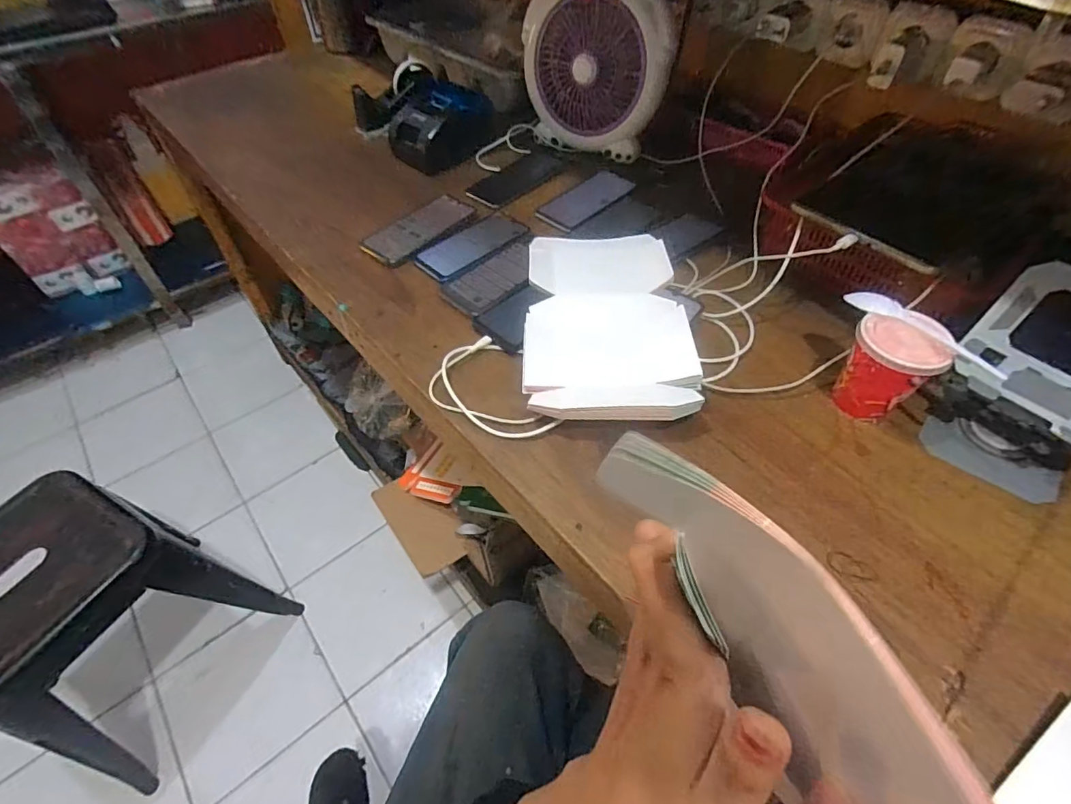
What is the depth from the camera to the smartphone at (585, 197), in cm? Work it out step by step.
Edges: (547, 223), (624, 178)
True size parallel to the image plane ≈ 13.4 cm
Size in pixels = sqrt((624 - 547)^2 + (223 - 178)^2) = 89 px
Focal length ≈ 510 px
Depth = focal length * true size / size in pixels = 510 * 13.4 / 89 = 76.8 cm
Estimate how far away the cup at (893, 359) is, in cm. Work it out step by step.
Edges: (844, 365), (952, 365)
True size parallel to the image plane ≈ 10.5 cm
Size in pixels = 952 - 844 = 108 px
Depth = focal length * true size / size in pixels = 510 * 10.5 / 108 = 49.6 cm
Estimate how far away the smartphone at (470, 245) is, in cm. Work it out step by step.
Edges: (424, 272), (515, 221)
True size parallel to the image plane ≈ 14.6 cm
Size in pixels = sqrt((515 - 424)^2 + (272 - 221)^2) = 104 px
Depth = focal length * true size / size in pixels = 510 * 14.6 / 104 = 71.6 cm
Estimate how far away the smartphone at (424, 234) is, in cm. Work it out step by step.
Edges: (373, 257), (466, 204)
True size parallel to the image plane ≈ 15.5 cm
Size in pixels = sqrt((466 - 373)^2 + (257 - 204)^2) = 107 px
Depth = focal length * true size / size in pixels = 510 * 15.5 / 107 = 73.9 cm
